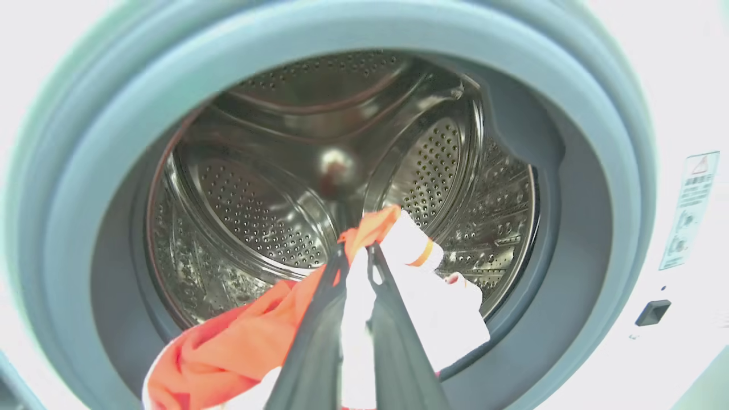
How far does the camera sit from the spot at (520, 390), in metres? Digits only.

0.203

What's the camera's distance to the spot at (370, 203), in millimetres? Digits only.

455

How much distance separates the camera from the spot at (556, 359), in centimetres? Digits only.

18.7

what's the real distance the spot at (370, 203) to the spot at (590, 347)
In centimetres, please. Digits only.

32.4

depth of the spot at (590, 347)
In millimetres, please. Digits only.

177

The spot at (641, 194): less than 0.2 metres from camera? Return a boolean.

True

